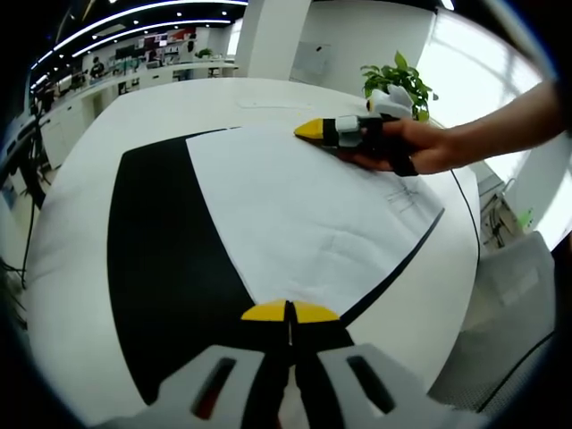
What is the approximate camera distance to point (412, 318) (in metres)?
0.127

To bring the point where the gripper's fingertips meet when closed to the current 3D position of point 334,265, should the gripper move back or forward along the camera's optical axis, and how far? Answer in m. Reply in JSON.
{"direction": "forward", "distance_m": 0.033}

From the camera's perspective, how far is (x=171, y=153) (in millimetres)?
213

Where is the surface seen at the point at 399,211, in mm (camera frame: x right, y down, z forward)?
(145, -4, 215)

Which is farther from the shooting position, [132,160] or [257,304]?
[132,160]

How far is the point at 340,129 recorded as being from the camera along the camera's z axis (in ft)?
0.747

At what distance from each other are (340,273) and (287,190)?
10.2cm

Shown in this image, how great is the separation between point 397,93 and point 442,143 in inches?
4.11

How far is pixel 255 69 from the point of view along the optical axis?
2071 millimetres

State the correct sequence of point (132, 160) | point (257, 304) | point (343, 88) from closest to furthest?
point (257, 304), point (132, 160), point (343, 88)

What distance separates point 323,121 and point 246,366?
0.277 m

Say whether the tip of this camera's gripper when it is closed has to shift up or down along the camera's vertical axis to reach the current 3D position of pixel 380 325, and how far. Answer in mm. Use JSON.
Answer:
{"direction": "down", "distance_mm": 32}

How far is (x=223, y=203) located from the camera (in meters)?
0.172

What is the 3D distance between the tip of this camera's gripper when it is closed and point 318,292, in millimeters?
24

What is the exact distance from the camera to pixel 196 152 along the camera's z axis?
0.731 feet

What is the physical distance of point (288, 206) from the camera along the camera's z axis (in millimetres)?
184

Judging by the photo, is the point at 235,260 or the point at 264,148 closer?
the point at 235,260

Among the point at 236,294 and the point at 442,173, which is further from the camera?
the point at 442,173

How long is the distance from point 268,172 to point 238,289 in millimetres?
141

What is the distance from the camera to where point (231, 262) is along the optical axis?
0.445ft

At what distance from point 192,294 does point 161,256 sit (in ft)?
0.137

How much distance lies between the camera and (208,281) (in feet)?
0.397

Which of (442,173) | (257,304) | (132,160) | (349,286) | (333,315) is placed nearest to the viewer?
(333,315)

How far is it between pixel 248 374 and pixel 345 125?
0.865 feet

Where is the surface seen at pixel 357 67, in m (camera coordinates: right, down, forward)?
(1.013, -2.144, 1.982)

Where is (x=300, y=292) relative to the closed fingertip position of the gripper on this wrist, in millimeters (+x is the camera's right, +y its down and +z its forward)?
(5, -2, 13)

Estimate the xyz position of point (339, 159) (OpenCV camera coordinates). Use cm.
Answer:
(7.7, -8.3, 27.0)
